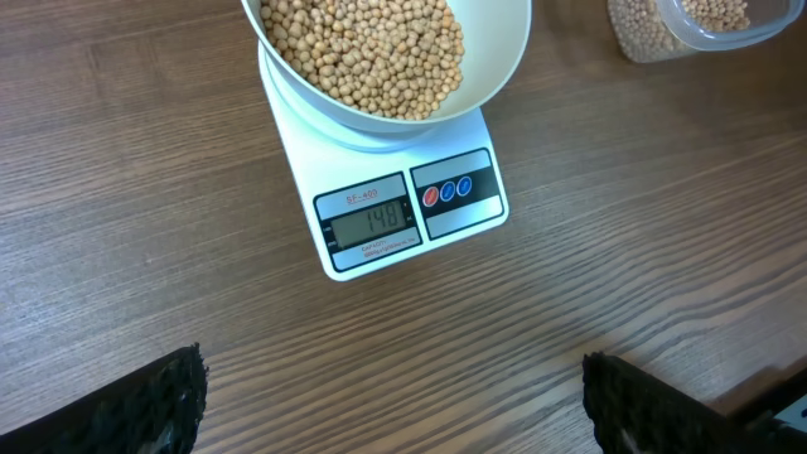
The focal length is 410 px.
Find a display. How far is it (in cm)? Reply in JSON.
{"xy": [362, 226], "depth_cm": 28.9}
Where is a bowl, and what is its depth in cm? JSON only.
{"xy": [494, 20], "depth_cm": 26.9}
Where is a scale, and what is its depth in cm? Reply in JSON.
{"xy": [401, 191], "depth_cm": 29.7}
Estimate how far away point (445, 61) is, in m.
0.284
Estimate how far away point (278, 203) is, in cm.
29.1
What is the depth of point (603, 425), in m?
0.093
